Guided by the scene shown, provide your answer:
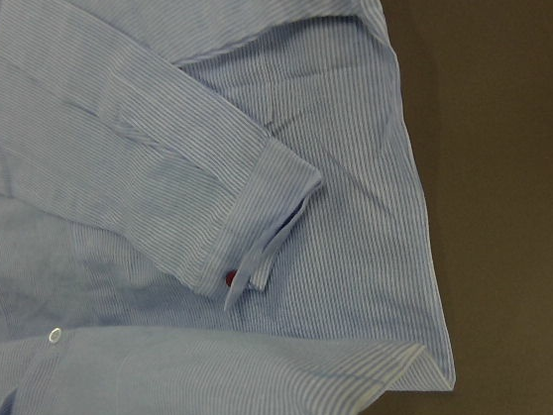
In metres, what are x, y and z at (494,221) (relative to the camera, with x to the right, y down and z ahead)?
(0.115, 0.007, 0.238)

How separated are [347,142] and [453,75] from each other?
6.4cm

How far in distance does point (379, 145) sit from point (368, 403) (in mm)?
141

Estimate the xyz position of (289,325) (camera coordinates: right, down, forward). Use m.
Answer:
(0.009, 0.079, 0.305)

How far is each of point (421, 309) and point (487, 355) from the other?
4.4cm

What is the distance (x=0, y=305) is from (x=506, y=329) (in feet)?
1.42

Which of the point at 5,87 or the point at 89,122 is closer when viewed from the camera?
the point at 89,122

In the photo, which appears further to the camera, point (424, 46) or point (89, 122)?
point (89, 122)

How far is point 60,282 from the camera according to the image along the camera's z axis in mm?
391

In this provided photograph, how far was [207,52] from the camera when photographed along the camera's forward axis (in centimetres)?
27.7

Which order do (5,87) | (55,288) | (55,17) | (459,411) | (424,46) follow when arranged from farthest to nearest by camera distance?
(55,288)
(5,87)
(55,17)
(459,411)
(424,46)

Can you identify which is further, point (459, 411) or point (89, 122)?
point (89, 122)

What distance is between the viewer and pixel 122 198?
338mm

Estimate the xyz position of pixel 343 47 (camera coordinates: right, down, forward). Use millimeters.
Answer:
(36, -86, 246)

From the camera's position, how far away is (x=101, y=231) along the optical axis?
35.7cm

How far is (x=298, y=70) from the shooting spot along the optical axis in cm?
26.0

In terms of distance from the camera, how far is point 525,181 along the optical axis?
0.745ft

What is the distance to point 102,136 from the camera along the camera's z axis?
1.092 ft

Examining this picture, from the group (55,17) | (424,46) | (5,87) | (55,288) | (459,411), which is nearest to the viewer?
(424,46)

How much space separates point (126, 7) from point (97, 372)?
0.23m

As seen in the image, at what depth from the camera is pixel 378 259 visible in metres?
0.27

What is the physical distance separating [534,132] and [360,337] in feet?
0.50

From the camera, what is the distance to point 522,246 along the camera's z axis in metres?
0.23
